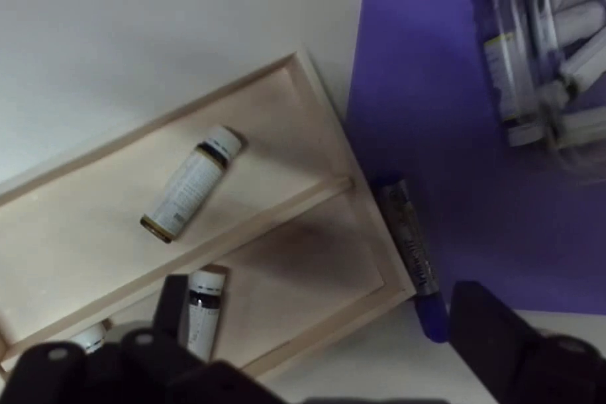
> Can you estimate how far the vial near (194, 179) is from the blue marker near (391, 191)?
A: 13.1 cm
B: 3.4 cm
C: 6.7 cm
A
